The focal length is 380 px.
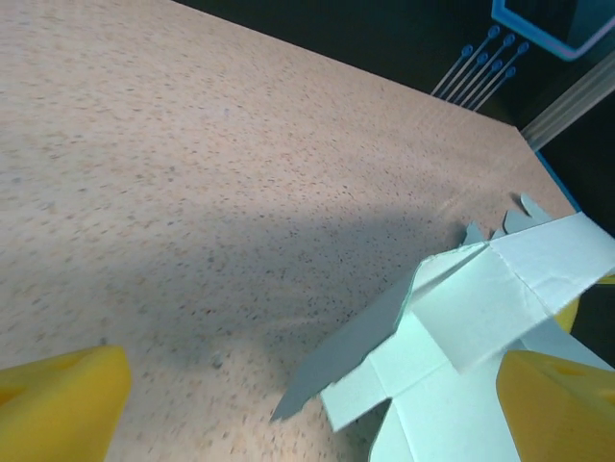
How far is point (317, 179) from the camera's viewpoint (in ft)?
1.21

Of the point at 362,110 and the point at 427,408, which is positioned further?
the point at 362,110

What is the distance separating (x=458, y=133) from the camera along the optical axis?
60.0cm

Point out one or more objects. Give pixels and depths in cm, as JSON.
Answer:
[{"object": "box", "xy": [480, 318], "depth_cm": 15.6}]

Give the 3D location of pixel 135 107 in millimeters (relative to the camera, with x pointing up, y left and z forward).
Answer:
(104, 145, 314)

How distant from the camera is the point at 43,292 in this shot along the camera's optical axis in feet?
0.67

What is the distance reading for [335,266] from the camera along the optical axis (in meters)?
0.32

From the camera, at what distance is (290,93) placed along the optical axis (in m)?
0.44

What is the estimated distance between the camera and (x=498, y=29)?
56.0 cm

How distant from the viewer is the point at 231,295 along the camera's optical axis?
0.840 feet

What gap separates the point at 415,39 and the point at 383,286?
406 millimetres

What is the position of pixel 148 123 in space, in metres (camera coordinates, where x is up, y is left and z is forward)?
(0.089, 0.132, 0.310)

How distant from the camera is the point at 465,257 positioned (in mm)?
165

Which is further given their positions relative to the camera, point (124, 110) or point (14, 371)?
point (124, 110)

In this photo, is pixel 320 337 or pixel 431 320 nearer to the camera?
pixel 431 320

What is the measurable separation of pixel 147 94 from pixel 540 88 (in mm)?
680

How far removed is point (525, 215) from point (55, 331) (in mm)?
565

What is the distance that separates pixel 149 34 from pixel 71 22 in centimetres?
6.9
